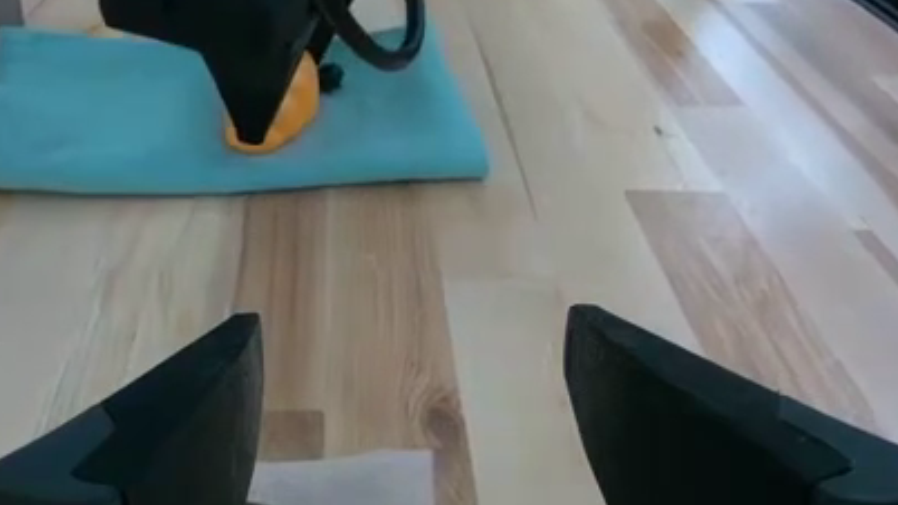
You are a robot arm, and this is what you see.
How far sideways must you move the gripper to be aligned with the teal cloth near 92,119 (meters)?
Best guess: 0.126 meters to the left.
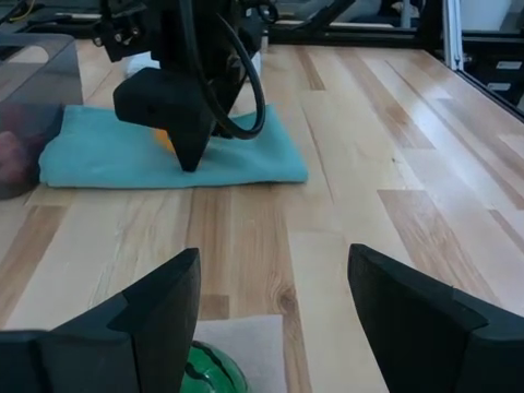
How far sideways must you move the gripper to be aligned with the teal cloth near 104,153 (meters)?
Best guess: 0.136 meters to the left.
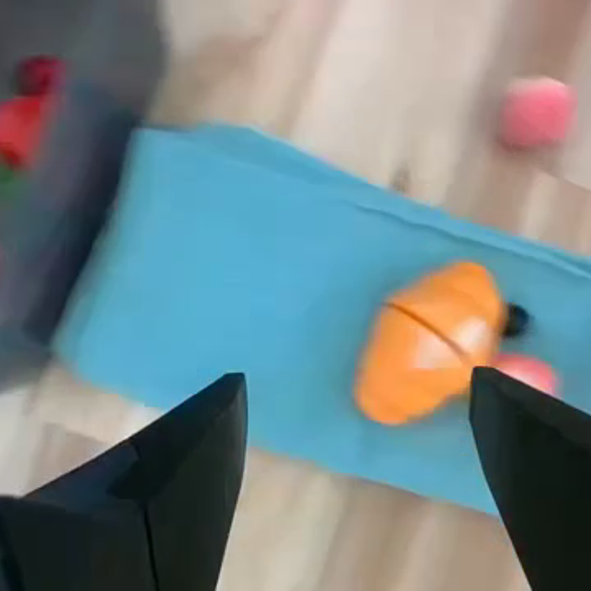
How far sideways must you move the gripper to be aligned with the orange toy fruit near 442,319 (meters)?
Best guess: 0.038 meters to the right.
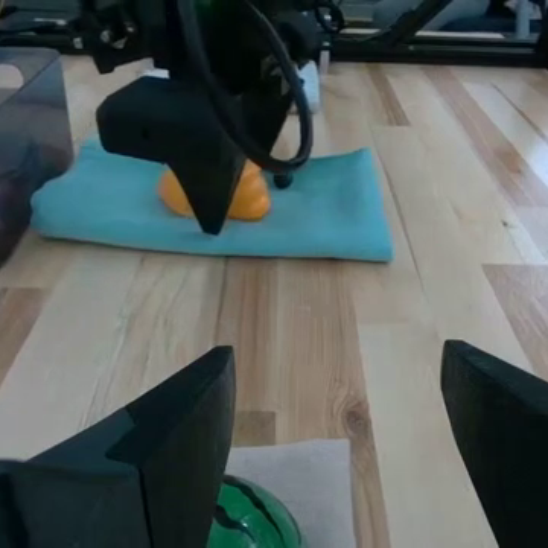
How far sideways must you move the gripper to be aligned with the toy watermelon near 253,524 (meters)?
Best guess: 0.019 meters to the left.
